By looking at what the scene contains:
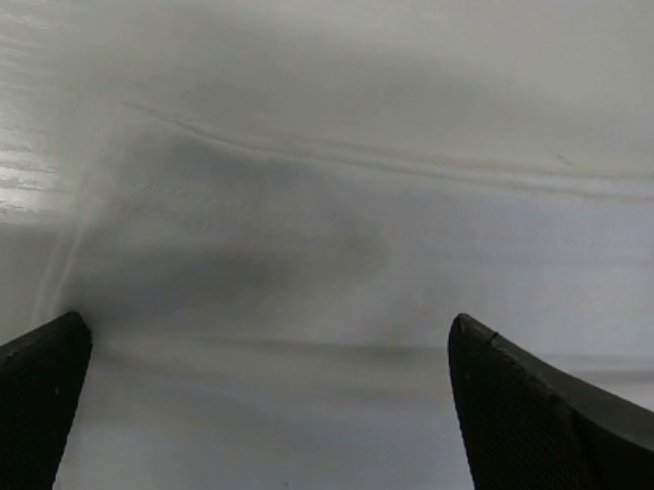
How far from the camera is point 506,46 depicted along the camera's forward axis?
17.8 cm

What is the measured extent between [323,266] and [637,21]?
121mm

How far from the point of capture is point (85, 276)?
0.483 feet

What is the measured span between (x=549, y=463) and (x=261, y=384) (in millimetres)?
91

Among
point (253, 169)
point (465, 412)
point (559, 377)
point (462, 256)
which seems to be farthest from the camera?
point (462, 256)

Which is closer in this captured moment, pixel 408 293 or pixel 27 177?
pixel 27 177

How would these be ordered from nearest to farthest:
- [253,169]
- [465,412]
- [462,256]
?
[465,412] < [253,169] < [462,256]

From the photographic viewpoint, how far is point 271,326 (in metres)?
0.165

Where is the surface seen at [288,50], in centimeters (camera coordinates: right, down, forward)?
(-1.0, -4.9, 15.7)

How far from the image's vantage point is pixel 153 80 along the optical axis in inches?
5.79

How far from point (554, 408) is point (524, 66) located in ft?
0.391

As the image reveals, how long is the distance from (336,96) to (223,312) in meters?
0.063

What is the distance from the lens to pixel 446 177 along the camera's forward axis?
0.582 ft

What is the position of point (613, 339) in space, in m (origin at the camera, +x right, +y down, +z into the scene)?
(0.092, 0.031, 0.205)

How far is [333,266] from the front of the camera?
0.555 ft

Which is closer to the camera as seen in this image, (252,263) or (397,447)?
(252,263)

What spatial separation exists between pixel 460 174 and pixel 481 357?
0.231ft

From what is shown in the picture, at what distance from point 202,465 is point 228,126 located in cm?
8.9

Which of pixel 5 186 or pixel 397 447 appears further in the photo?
pixel 397 447

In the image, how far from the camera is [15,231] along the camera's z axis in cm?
14.1

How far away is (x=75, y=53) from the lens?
140 millimetres

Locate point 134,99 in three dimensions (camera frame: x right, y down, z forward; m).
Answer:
(-0.046, -0.034, 0.146)

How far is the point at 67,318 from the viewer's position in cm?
13.5
